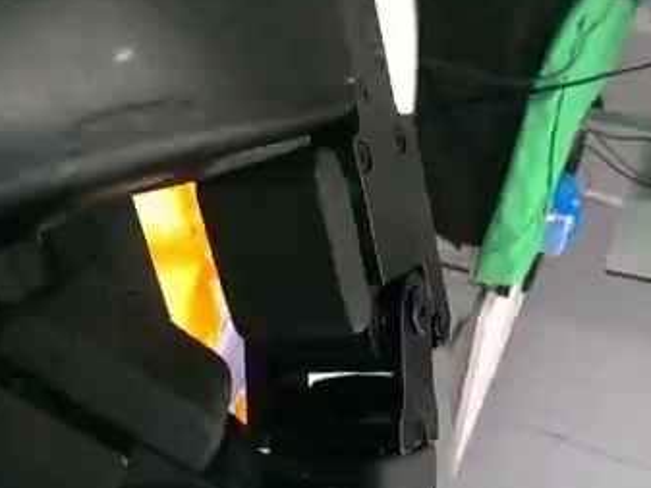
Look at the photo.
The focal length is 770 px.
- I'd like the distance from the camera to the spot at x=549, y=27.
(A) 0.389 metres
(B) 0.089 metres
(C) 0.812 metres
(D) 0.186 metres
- C
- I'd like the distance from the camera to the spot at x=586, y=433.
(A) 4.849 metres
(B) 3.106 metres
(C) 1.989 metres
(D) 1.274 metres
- C
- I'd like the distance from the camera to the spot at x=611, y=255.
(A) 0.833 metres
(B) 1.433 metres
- B
